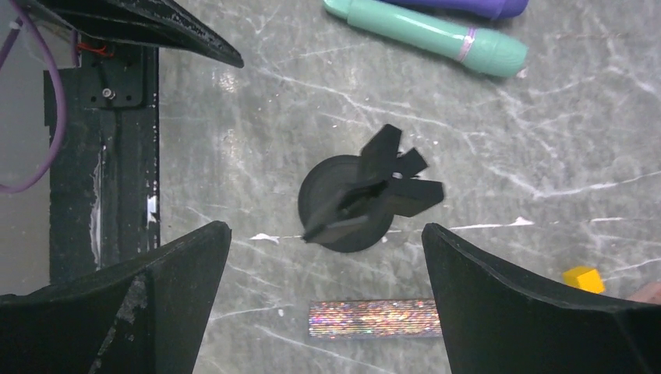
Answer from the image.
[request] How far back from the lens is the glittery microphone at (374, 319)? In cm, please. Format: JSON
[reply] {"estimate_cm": 34.8}
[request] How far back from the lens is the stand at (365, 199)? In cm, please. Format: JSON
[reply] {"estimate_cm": 16.6}
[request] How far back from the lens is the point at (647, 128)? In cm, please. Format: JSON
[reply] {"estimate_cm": 40.4}
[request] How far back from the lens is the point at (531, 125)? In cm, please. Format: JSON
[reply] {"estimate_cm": 40.2}
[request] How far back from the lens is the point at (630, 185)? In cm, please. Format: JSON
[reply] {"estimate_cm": 39.9}
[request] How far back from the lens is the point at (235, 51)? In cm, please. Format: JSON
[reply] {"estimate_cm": 17.6}
